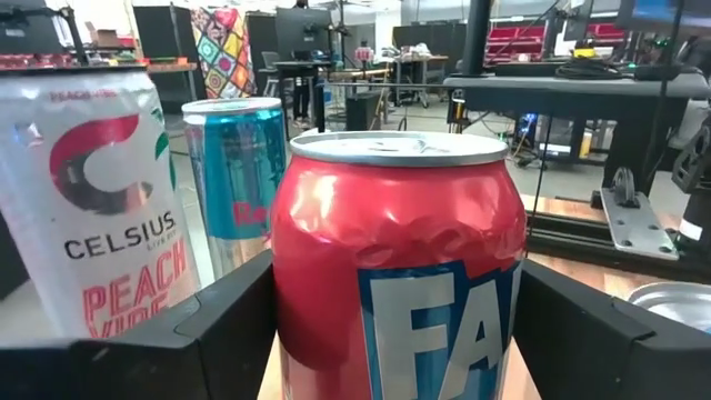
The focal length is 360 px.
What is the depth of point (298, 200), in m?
0.075
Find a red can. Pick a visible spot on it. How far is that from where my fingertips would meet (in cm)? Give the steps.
Where the fingertips would meet: at (392, 266), depth ~ 11.0 cm
Red can: at (398, 267), depth ~ 6.6 cm
Ahead = object depth - fingertip depth = 6.6 - 11.0 = -4.4 cm
Right of the fingertips ~ -0.3 cm
Down from the fingertips ~ -0.7 cm
Total distance = sqrt(ahead**2 + right**2 + down**2) = sqrt((-4.4)**2 + (-0.3)**2 + (-0.7)**2) = 4.5 cm
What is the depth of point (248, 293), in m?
0.078
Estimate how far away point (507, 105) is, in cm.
74.6
